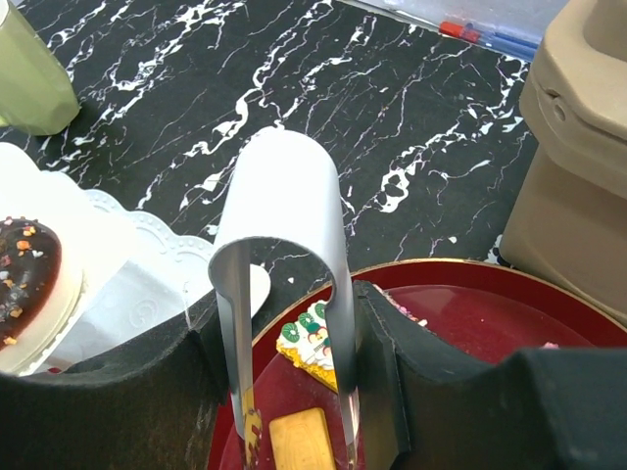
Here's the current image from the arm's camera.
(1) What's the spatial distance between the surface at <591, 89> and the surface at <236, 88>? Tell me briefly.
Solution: The Euclidean distance from the surface at <591, 89> to the surface at <236, 88> measures 34.9 centimeters.
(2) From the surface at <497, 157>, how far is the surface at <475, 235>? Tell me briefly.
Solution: The surface at <475, 235> lies at a distance from the surface at <497, 157> of about 7.5 centimeters.
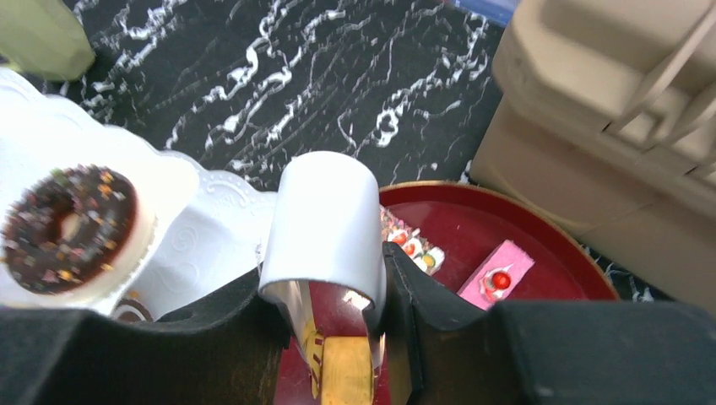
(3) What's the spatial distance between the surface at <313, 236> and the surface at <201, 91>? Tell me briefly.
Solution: The Euclidean distance from the surface at <313, 236> to the surface at <201, 91> measures 36.3 centimeters.
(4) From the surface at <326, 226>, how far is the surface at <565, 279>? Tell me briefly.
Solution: The surface at <565, 279> lies at a distance from the surface at <326, 226> of about 29.2 centimeters.
